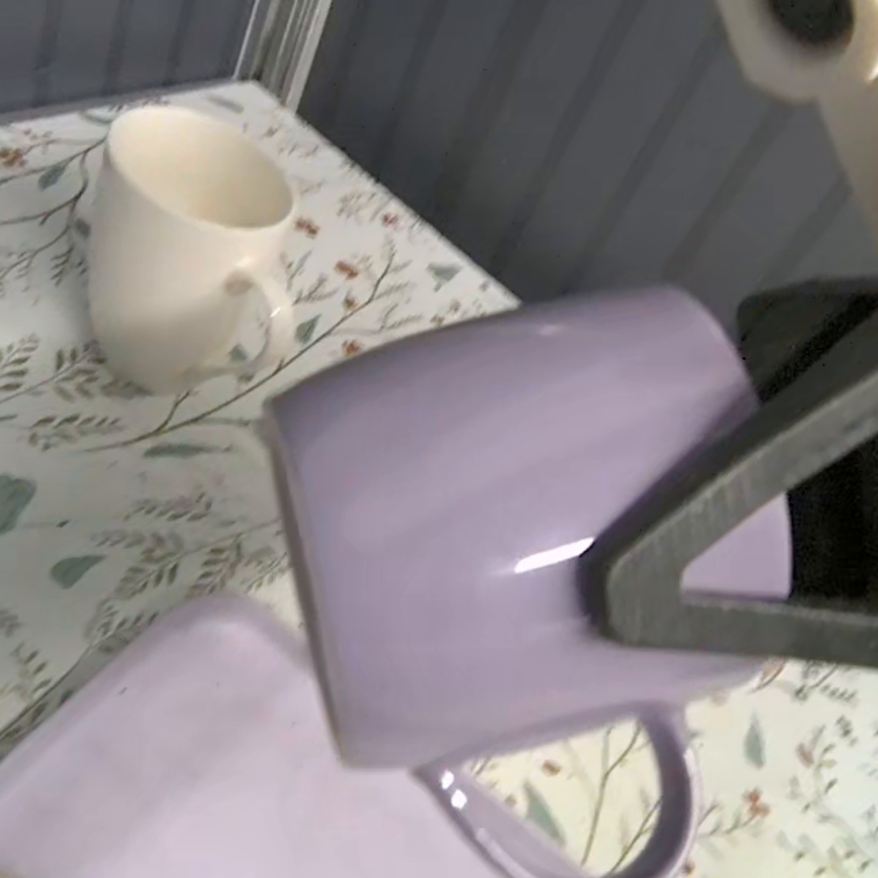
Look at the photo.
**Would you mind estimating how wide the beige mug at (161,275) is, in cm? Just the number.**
8.2

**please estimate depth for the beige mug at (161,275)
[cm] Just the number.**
37.9

